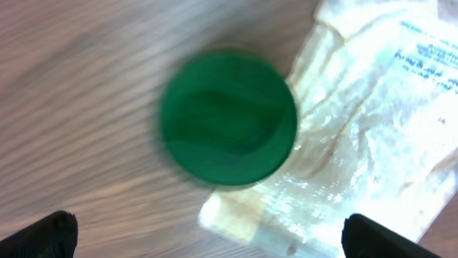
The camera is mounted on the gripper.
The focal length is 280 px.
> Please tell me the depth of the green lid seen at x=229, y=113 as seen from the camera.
Approx. 12.5 cm
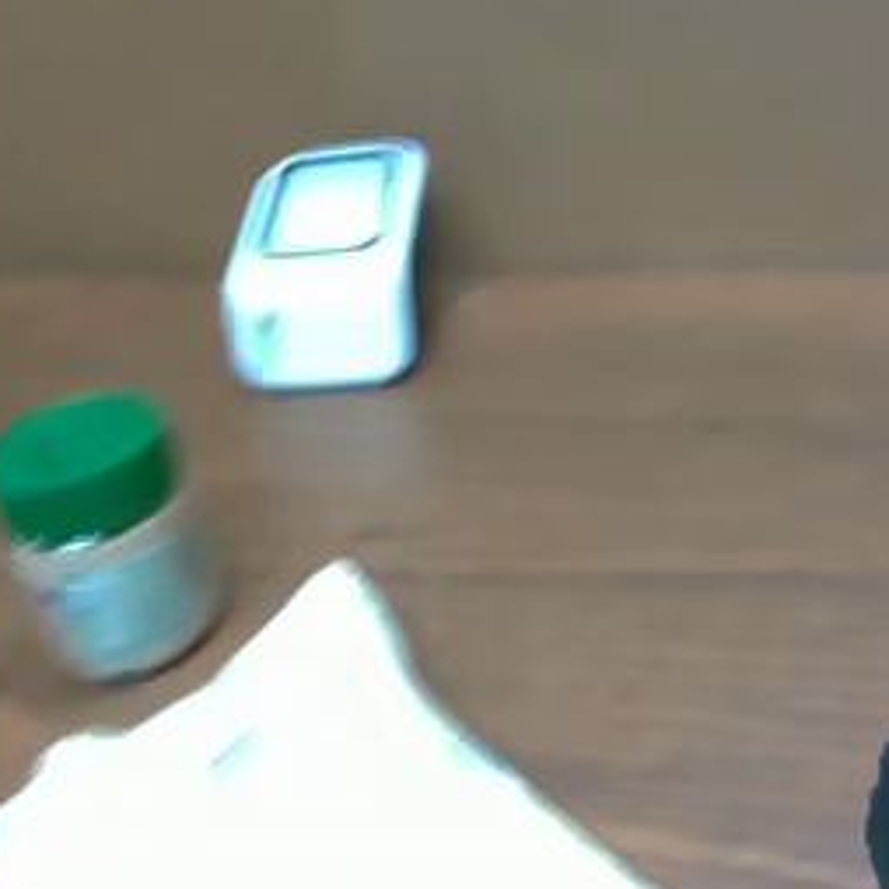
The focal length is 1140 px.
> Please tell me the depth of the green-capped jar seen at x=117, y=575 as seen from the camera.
Approx. 37.9 cm
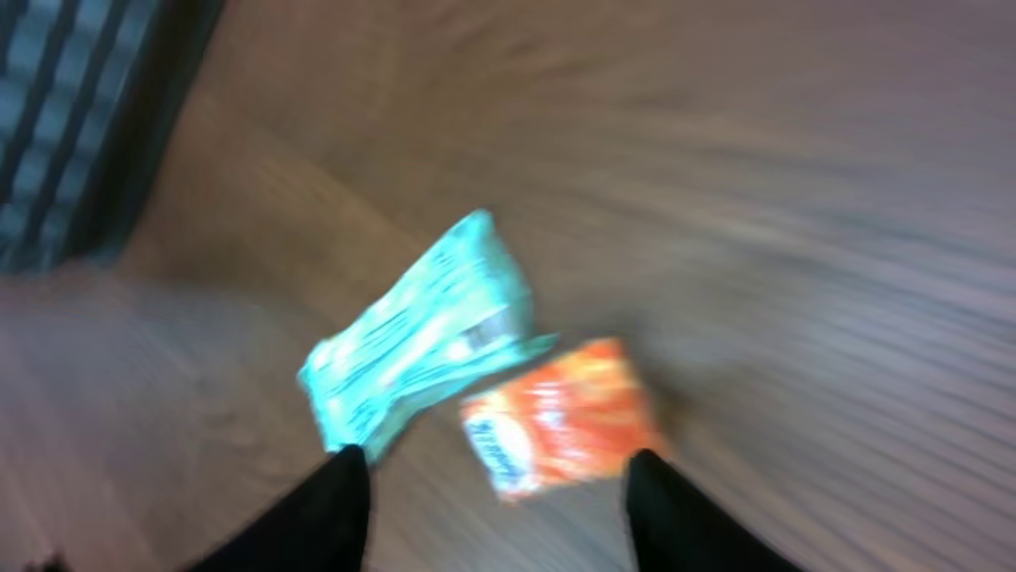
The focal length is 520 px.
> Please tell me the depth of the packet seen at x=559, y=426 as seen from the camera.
Approx. 20.9 cm
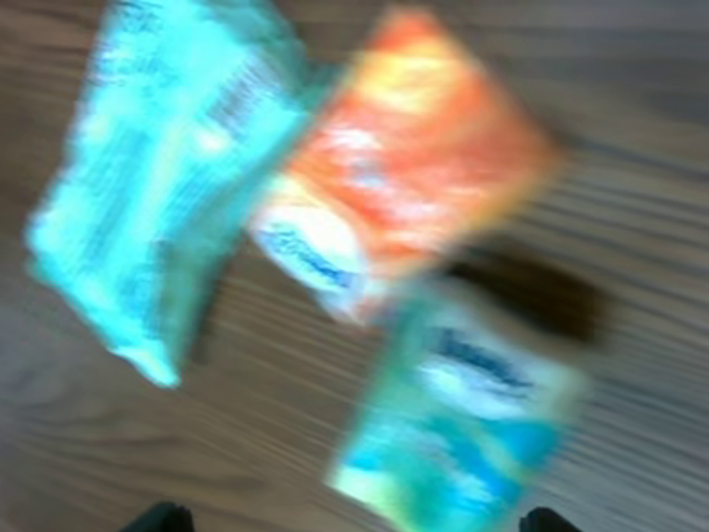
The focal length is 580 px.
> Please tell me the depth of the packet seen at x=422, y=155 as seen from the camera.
Approx. 14.3 cm
